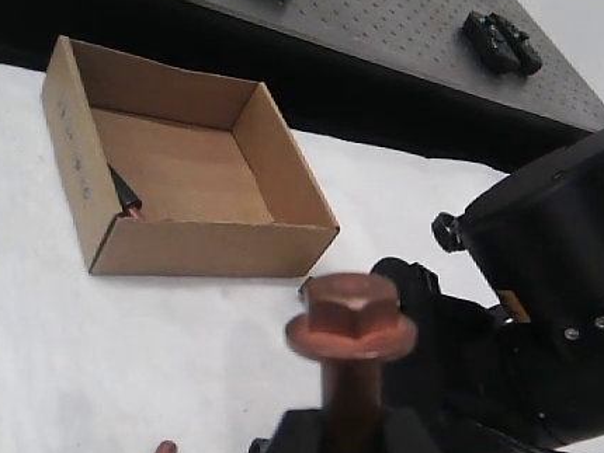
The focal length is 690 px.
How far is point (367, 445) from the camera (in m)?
0.10
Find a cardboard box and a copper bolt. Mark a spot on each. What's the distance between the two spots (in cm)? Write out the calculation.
Cardboard box: pixel (207, 250), depth ~ 40.9 cm
Copper bolt: pixel (350, 333), depth ~ 10.0 cm
Difference in the image plane ~ 8.3 cm
Depth difference = 40.9 - 10.0 = 30.9 cm
Straight-line distance = sqrt(difference in the image plane**2 + depth difference**2) = sqrt(8.3**2 + 30.9**2) = 32.0 cm
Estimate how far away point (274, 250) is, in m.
0.44
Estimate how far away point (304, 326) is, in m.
0.10
